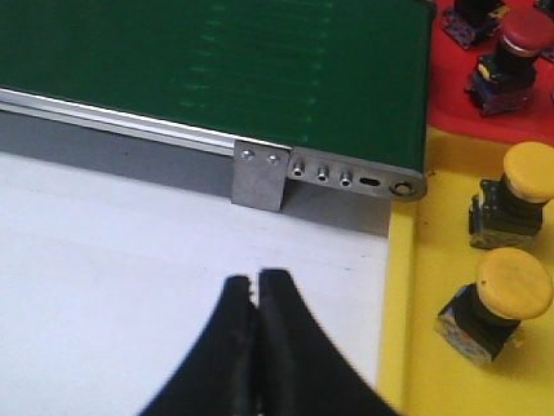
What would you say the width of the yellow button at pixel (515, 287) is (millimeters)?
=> 37 mm
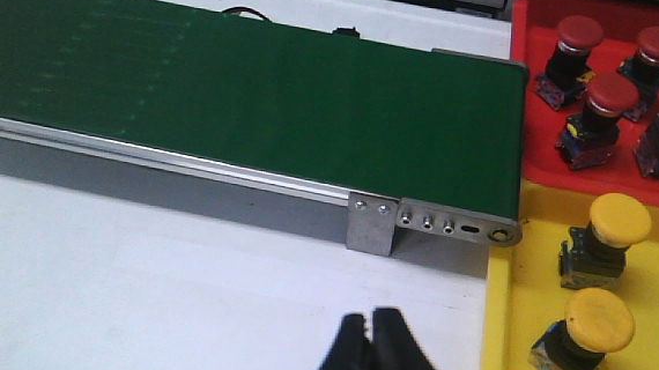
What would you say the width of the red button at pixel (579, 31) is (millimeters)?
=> 36 mm
